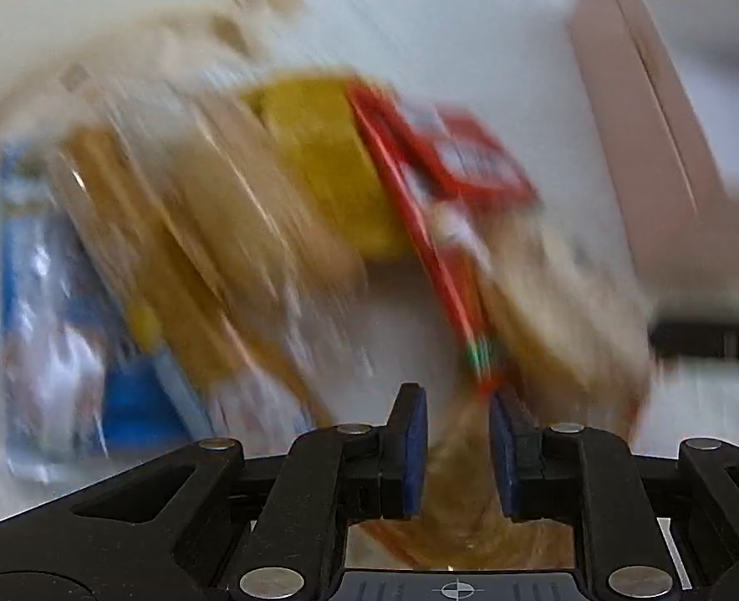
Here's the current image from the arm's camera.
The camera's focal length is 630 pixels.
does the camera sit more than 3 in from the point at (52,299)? yes
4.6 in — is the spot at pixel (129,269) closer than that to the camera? no
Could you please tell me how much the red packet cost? The photo can't show its price.
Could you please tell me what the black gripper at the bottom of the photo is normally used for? Grasping and picking up objects.
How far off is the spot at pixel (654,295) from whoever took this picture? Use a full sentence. The camera is separated from the spot at pixel (654,295) by 10.2 in.
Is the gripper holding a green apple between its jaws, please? No, there is no green apple between the gripper's jaws.
